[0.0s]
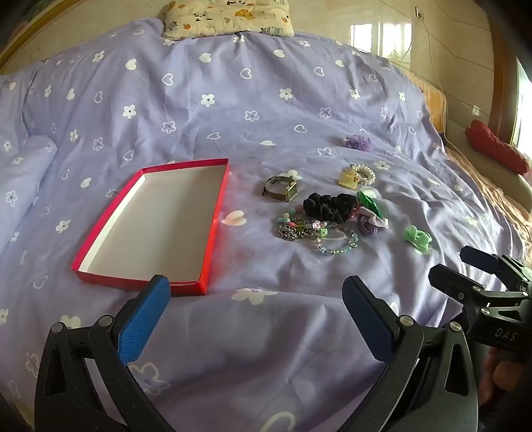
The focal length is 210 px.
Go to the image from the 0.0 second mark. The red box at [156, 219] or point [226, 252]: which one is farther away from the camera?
The red box at [156, 219]
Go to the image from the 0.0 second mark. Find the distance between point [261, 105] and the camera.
About 56.3cm
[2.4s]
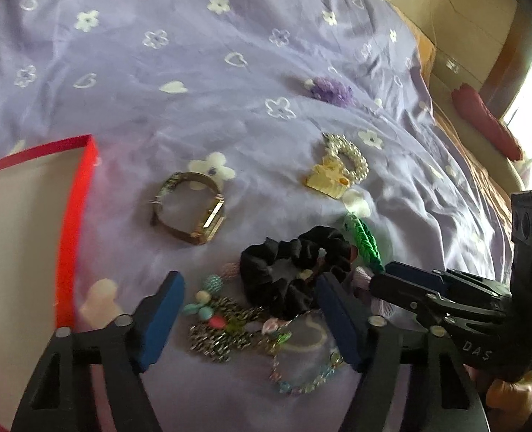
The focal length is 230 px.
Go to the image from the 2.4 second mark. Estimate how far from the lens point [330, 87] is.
About 31.6cm
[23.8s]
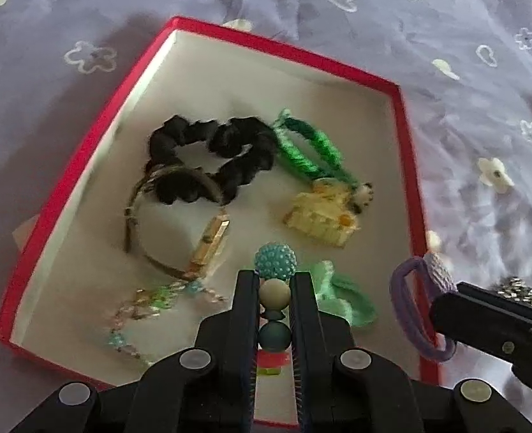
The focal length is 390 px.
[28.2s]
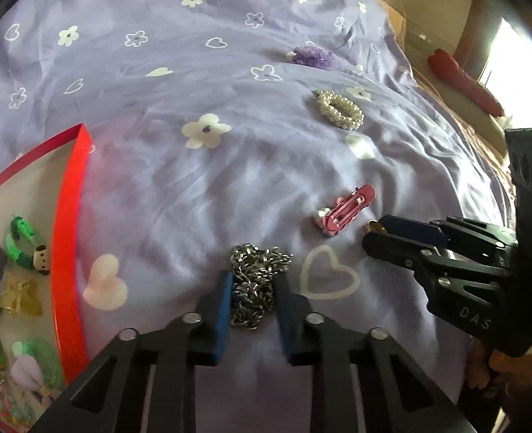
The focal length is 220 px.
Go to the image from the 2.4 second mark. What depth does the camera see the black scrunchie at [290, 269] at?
About 16.7cm
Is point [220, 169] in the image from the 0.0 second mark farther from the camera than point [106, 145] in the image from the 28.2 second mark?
Yes
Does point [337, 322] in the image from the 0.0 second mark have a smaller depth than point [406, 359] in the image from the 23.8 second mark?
Yes
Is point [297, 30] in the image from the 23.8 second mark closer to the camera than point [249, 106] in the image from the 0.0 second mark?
Yes
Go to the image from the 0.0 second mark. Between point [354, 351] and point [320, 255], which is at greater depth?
Point [320, 255]
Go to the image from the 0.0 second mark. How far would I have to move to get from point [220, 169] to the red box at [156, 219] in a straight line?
About 16.8cm
